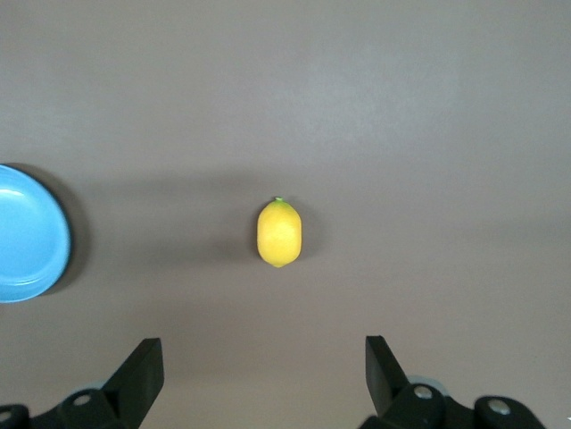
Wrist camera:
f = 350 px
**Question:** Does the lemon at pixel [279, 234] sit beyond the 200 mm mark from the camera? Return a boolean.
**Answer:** true

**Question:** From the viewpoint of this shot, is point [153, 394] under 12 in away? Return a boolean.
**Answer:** true

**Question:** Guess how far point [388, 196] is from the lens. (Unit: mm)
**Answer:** 484 mm

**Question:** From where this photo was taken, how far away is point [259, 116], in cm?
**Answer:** 46.4 cm

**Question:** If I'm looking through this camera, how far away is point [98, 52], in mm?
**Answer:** 449 mm

